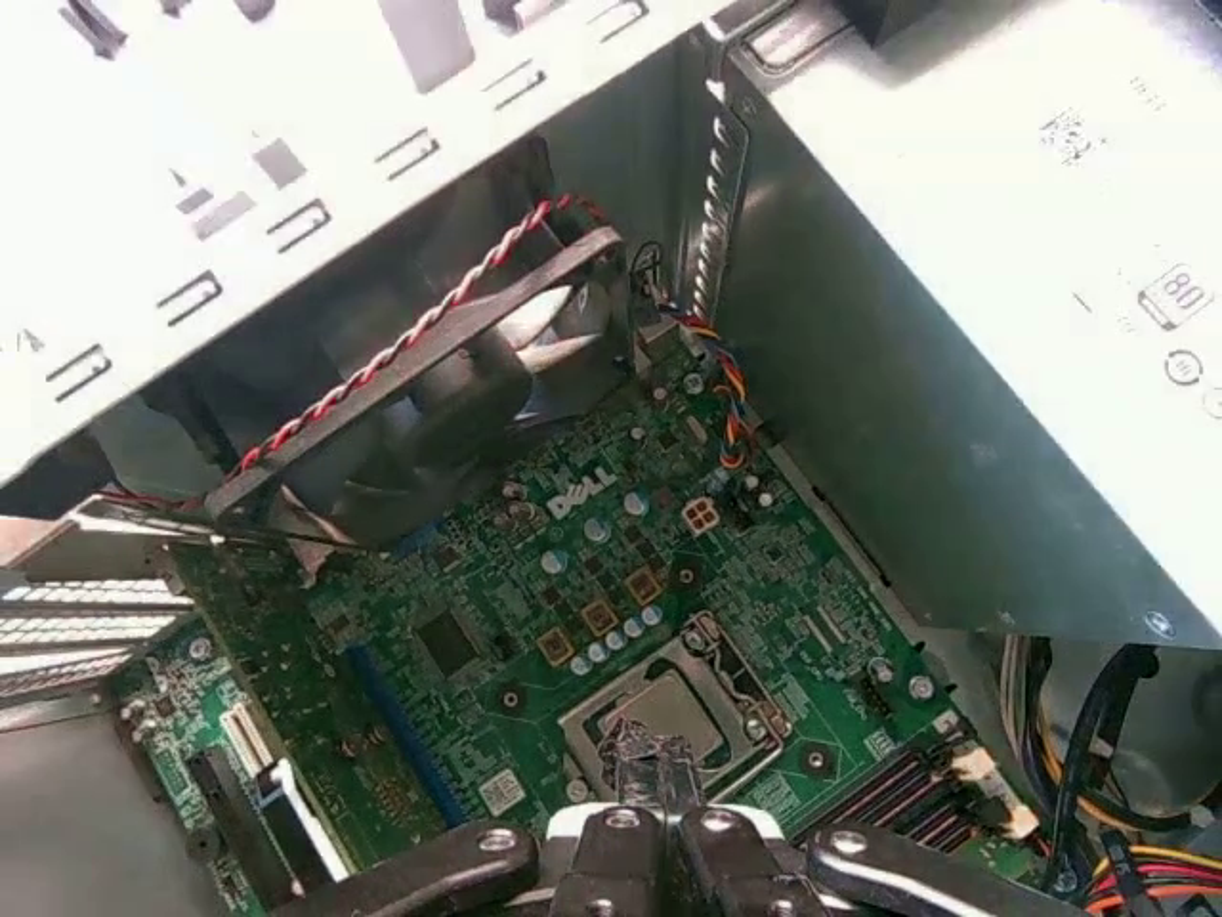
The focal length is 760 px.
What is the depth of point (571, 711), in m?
0.262
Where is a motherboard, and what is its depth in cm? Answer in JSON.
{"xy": [447, 679], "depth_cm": 27.1}
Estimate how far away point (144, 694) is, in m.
0.277
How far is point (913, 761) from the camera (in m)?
0.251
